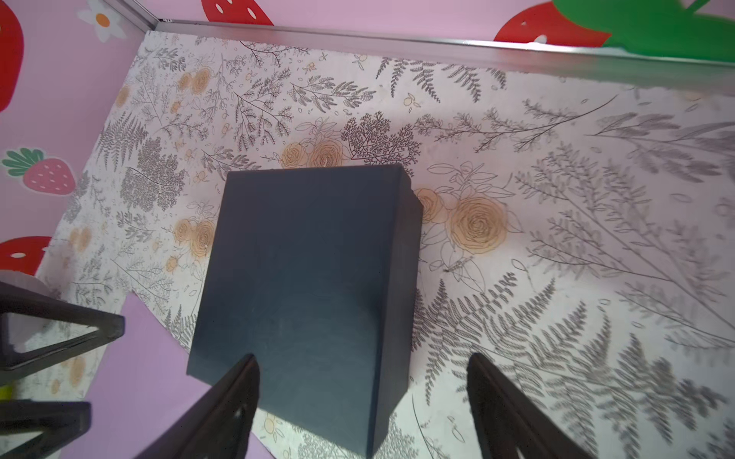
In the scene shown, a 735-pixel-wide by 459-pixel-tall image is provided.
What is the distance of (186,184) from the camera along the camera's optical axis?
0.334m

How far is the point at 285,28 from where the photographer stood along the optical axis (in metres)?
0.337

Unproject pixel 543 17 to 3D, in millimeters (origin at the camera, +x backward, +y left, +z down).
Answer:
(-188, -132, -141)

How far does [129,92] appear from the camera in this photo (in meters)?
0.451

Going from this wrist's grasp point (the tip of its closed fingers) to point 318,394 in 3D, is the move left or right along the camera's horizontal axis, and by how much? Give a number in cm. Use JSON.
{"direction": "left", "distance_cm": 2.1}

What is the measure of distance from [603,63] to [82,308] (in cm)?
40.6

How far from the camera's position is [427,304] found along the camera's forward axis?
189mm

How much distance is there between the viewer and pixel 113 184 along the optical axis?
16.14 inches

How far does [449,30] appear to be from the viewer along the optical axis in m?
0.231

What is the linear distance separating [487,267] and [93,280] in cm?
52.3

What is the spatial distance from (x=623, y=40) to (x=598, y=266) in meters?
0.148

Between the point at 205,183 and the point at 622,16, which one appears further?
the point at 205,183

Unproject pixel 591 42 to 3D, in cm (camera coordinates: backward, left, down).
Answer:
(-18.6, -16.5, -12.2)

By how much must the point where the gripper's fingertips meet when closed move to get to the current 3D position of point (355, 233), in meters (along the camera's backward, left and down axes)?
(-0.042, 0.003, -0.045)

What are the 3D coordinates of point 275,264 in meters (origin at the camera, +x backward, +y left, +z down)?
(-0.153, 0.052, 0.023)

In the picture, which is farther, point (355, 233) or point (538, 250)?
point (538, 250)

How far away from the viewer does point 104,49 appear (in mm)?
479

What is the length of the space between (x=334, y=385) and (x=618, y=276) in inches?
6.72

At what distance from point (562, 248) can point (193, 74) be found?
487 mm

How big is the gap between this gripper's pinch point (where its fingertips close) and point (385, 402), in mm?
49

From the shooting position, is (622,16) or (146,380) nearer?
(622,16)

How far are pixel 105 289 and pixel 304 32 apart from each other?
424 mm

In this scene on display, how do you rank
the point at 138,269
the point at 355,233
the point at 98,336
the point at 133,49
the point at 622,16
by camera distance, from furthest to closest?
the point at 133,49, the point at 138,269, the point at 98,336, the point at 622,16, the point at 355,233

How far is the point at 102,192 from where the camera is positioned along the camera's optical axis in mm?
420

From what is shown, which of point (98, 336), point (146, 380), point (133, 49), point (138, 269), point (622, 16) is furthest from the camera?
point (133, 49)

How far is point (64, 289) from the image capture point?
1.329ft

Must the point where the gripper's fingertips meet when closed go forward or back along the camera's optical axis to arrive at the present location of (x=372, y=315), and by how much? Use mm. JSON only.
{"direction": "forward", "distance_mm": 29}
